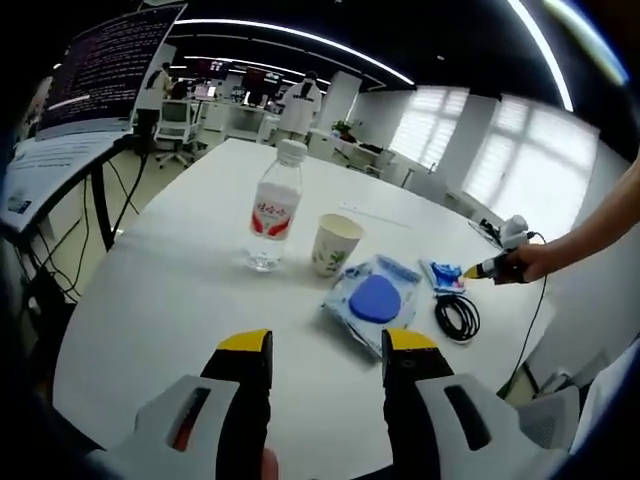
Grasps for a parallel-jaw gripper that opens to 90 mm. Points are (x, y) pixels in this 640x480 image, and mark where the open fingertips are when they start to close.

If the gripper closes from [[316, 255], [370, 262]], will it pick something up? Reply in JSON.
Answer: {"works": false, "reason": "slips"}

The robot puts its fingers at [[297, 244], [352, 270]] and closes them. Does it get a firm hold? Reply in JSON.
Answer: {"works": false, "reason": "slips"}

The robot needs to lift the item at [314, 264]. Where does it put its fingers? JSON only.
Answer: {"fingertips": [[308, 229], [361, 253]]}

